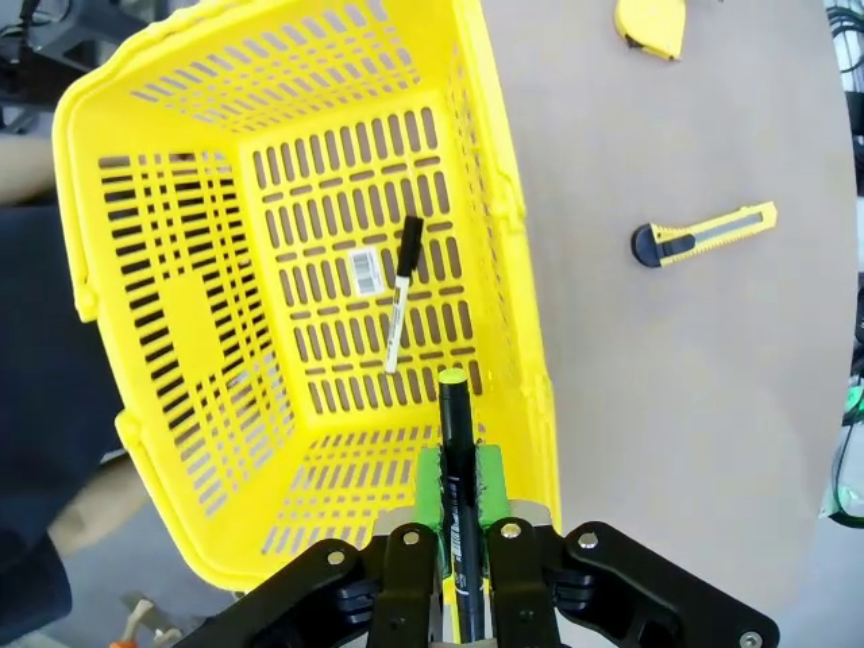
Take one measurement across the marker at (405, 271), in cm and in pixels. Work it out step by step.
Actual size ≈ 13.7 cm
Endpoints: (389, 373), (415, 216)
Size in the image = √((415 - 389)² + (373 - 216)²) = 159 px
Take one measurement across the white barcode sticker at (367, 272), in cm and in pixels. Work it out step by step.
Actual size ≈ 4.1 cm
Endpoints: (363, 248), (371, 296)
Size in the image = √((371 - 363)² + (296 - 248)²) = 49 px
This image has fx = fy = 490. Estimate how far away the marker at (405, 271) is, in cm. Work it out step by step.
Depth = focal length · actual size / size in the image = 490 · 13.7 / 159 = 42.2 cm
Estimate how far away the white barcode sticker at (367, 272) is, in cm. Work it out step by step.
Depth = focal length · actual size / size in the image = 490 · 4.1 / 49 = 41.0 cm
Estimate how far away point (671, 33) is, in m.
0.307
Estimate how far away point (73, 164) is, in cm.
22.3
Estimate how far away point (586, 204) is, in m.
0.378
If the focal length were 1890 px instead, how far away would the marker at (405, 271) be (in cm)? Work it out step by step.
Depth = focal length · actual size / size in the image = 1890 · 13.7 / 159 = 162.8 cm
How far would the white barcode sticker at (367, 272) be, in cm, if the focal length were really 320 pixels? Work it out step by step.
Depth = focal length · actual size / size in the image = 320 · 4.1 / 49 = 26.8 cm
